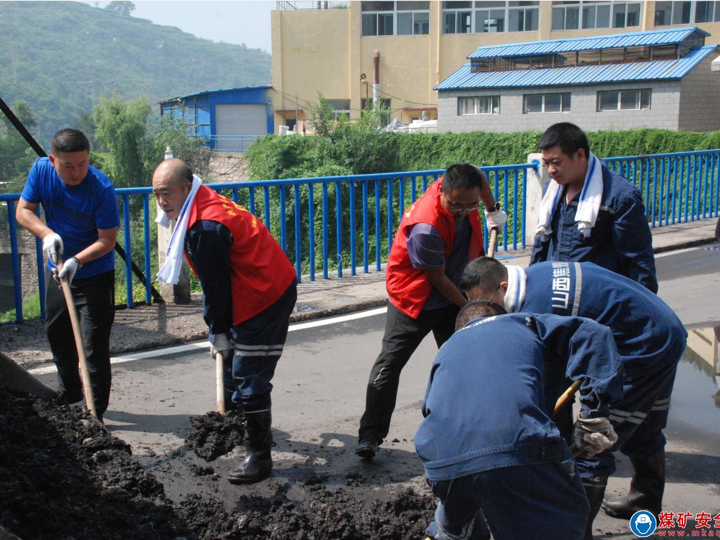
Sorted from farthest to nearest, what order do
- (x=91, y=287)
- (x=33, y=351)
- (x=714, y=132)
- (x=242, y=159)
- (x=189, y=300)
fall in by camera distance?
(x=242, y=159), (x=714, y=132), (x=189, y=300), (x=33, y=351), (x=91, y=287)

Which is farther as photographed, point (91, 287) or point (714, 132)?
point (714, 132)

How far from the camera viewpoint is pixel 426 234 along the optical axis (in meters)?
4.10

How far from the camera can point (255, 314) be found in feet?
13.1

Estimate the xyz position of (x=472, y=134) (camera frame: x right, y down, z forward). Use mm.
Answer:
(6018, -7275, 40660)

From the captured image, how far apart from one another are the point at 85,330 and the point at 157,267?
5.50 metres

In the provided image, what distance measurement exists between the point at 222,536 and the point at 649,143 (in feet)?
106

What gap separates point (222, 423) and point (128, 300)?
11.4 feet

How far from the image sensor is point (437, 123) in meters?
46.3

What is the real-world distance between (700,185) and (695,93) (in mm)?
25025

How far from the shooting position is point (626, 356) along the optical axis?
10.1ft

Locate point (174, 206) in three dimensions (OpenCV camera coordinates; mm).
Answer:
(-949, -326, 3851)

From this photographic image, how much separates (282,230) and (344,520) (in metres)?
5.45

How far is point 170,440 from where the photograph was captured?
4544mm

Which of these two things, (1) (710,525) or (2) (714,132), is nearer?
(1) (710,525)

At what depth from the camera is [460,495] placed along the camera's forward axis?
8.47 ft

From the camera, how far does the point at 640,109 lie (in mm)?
37380

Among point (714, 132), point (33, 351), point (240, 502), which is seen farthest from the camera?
point (714, 132)

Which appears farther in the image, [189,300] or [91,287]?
[189,300]

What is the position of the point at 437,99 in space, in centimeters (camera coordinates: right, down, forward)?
(590, -1301, 5791)

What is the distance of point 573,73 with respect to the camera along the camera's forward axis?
134 feet

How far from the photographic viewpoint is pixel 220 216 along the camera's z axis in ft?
12.6

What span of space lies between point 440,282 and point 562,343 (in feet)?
4.93
